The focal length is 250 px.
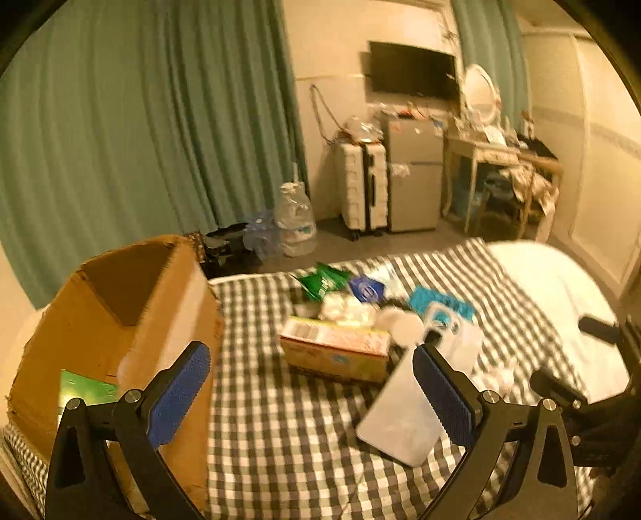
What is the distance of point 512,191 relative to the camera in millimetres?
1035

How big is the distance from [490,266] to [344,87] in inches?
65.78

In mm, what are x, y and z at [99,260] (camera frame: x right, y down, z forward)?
(-295, -19, 251)

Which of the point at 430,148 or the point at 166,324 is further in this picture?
the point at 430,148

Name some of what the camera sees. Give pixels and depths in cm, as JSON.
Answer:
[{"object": "phone", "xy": [405, 412], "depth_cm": 18.8}, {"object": "cluttered desk", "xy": [505, 160], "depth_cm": 118.9}, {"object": "white suitcase", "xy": [363, 184], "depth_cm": 142.0}, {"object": "small fridge", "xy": [415, 172], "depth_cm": 137.1}, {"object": "blue packet", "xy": [367, 289], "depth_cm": 31.7}, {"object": "tissue box", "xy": [337, 348], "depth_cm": 20.7}]

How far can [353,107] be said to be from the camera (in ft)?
4.777

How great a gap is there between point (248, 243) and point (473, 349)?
145.7cm

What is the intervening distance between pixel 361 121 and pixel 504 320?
1517 millimetres

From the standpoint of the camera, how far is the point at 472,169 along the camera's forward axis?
1.298 meters

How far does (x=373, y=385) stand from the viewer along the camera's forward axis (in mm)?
230

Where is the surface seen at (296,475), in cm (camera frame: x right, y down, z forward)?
(-1.3, 18.8, 17.3)

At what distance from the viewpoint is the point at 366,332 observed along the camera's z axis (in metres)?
0.213

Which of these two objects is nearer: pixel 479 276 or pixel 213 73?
pixel 479 276

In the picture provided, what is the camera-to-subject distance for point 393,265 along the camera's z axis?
0.373 m

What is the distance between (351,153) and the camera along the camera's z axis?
4.261 feet

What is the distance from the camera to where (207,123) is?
1.509 meters

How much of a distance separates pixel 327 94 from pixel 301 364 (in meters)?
1.799
